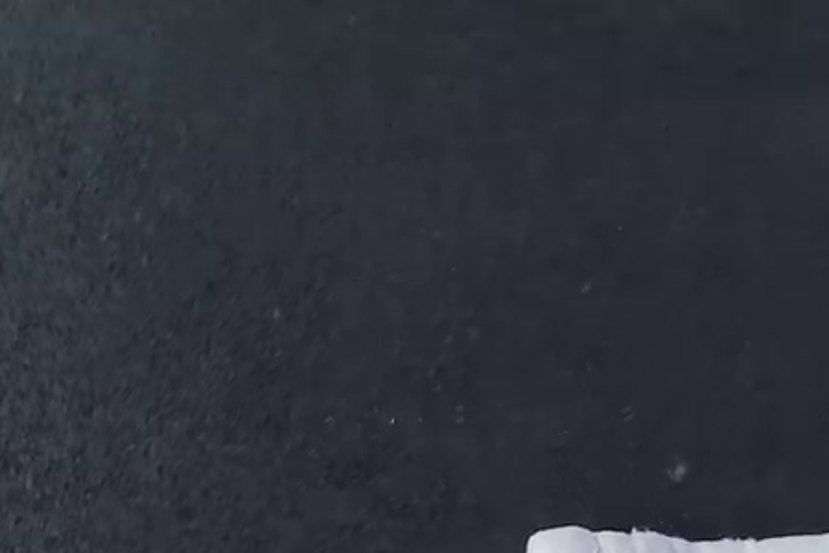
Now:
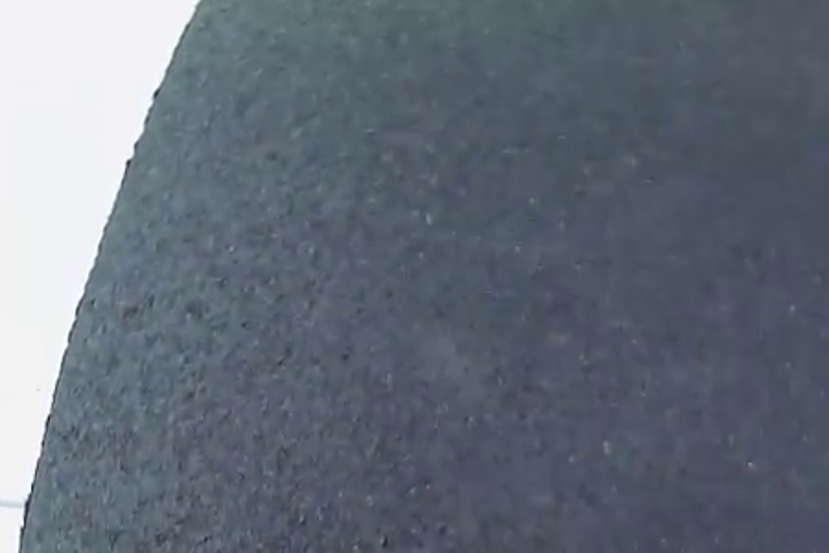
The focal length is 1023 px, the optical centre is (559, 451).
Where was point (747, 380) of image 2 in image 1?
[293, 108]
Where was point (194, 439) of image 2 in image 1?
out of view
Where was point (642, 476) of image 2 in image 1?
[173, 237]
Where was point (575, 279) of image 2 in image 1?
[117, 51]
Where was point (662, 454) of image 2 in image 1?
[195, 208]
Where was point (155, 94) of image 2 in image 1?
out of view
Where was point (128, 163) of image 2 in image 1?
out of view
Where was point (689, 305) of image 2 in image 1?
[234, 45]
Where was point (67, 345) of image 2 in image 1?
out of view
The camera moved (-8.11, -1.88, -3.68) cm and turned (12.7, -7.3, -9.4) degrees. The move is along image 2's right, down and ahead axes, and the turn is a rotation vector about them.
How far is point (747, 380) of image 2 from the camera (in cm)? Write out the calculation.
In image 1: (293, 108)
Lens distortion: too large to triangulate
Depth by eye ≈ 29.7 cm
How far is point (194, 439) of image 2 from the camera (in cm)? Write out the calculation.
In image 1: out of view, so can't triangulate
Depth by eye ≈ 27.5 cm
